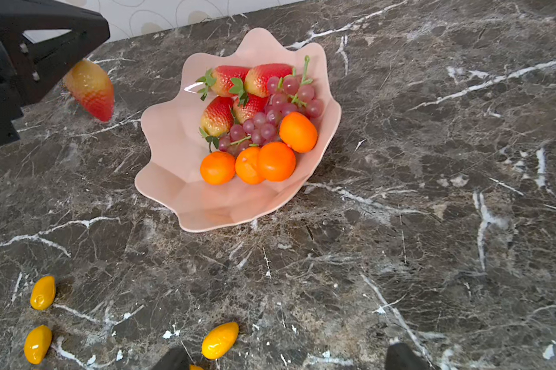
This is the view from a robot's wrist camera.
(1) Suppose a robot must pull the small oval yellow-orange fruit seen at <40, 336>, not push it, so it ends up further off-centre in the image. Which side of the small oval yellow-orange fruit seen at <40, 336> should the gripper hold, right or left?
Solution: Left
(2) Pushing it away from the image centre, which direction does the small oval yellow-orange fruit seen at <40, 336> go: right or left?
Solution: Left
